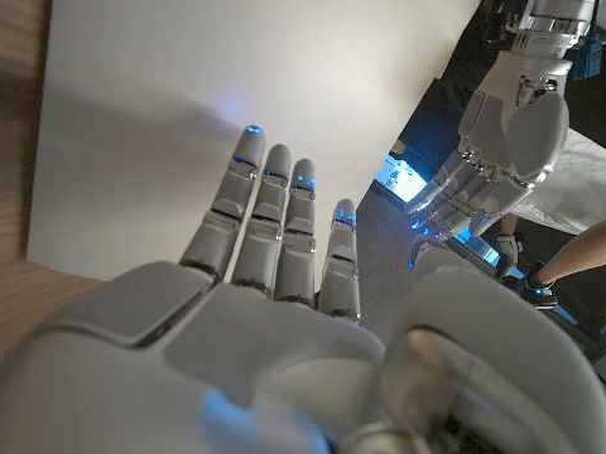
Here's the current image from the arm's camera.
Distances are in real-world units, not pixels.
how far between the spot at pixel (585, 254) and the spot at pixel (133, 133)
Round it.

106 cm

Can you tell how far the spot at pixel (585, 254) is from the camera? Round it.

74 cm

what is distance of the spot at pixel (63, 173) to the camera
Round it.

18 cm

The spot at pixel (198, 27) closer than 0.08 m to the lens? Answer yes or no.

no

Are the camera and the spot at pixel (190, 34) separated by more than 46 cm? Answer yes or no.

no

